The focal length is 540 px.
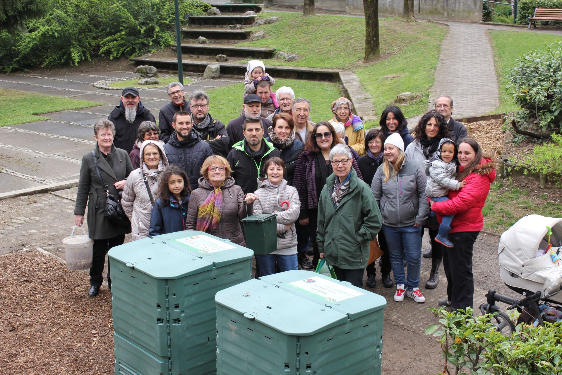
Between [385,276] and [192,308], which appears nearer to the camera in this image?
[192,308]

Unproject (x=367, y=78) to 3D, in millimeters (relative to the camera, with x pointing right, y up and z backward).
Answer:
(2610, 3311, -16453)

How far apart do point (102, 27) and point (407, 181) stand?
889 inches

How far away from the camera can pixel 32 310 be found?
18.4 ft

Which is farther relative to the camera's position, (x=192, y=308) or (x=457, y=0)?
(x=457, y=0)

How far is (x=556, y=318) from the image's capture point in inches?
167

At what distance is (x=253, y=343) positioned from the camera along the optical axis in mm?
3221

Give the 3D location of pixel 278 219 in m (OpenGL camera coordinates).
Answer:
(-0.02, -0.33, -5.49)

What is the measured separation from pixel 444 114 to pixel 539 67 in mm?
4381

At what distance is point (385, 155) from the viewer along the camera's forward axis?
567cm

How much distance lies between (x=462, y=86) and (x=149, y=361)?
39.8 ft

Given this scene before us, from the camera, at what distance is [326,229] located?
536cm

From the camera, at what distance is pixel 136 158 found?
6.47m

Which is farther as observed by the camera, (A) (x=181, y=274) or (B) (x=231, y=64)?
(B) (x=231, y=64)

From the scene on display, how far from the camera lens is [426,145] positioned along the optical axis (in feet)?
19.9

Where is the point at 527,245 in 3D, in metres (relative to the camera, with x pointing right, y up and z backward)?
(1.94, -0.46, -4.29)

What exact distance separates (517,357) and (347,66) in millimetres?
16906

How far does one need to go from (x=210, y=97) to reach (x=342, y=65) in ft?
17.2

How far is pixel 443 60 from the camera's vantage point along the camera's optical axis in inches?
674

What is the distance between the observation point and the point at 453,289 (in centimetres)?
531

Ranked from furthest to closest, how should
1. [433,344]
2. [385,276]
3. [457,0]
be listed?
[457,0], [385,276], [433,344]

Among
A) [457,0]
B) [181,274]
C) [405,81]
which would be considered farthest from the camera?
[457,0]

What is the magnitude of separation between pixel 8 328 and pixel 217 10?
24.3 meters
